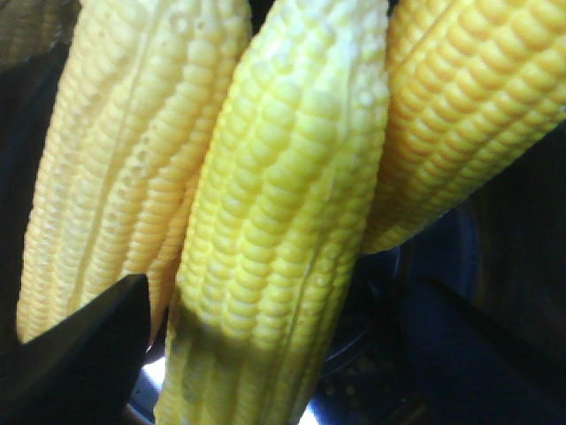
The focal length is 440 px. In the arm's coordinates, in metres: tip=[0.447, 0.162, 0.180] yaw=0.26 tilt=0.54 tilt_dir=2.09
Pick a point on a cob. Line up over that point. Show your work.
Cob: pixel (287, 181)
Spot straight below the gripper: (284, 309)
Offset right in the image ≈ 0.005 m
Offset up in the image ≈ 0.030 m
Image right, in the arm's axes = (cos(yaw), sin(yaw)) = (cos(0.26), sin(0.26)) = (0.966, 0.257)
Image up, in the arm's axes = (-sin(yaw), cos(yaw)) = (-0.257, 0.966)
Move = offset right · image right + offset up · image up = 0.005 · (0.966, 0.257) + 0.030 · (-0.257, 0.966) = (-0.003, 0.030) m
New position = tip + move = (0.447, 0.162) + (-0.003, 0.030) = (0.444, 0.192) m
Distance to move = √((-0.003)² + 0.030²) = 0.030 m
Already lined up (within 0.02 m)? 0.030 ≥ 0.02, so no
